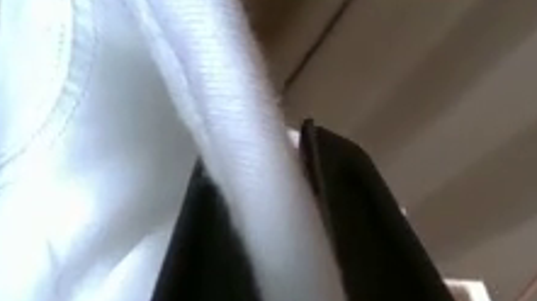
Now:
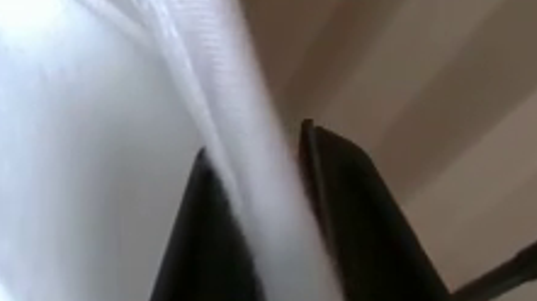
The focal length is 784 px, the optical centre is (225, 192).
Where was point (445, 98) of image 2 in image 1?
[534, 151]
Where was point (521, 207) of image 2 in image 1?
out of view
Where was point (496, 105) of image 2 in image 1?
out of view
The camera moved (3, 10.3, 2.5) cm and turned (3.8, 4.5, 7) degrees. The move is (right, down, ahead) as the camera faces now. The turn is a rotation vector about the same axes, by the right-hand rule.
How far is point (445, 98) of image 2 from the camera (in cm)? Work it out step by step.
Match in image 1: (534, 151)
Lens distortion: small
Corrected for the turn = (534, 151) rotated by (-3.8, -4.5, -7) degrees = (460, 171)
Disparity in y = 171 - 98 = 73 px
Pixels from centre = 171 - 192 = -21 px
Depth = (focal length * move down - pixels from centre * move ahead) / disparity = (784 * 10.3 - (-21) * 2.5) / 73 = (8075.2 - (-52.5)) / 73 = 8127.7 / 73 = 111.3 cm
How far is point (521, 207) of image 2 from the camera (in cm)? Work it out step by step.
Match in image 1: out of view, so can't triangulate
Depth ~ 116.8 cm
